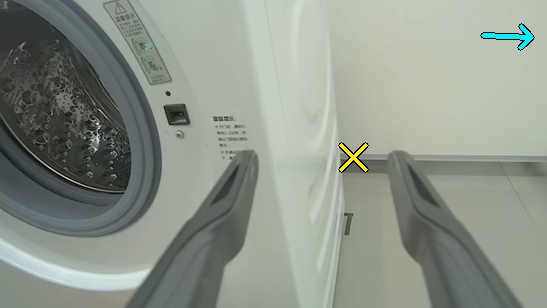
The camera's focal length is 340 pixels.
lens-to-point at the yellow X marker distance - 37 in
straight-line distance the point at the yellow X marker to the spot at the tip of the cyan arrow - 20 in
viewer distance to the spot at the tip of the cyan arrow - 26 in
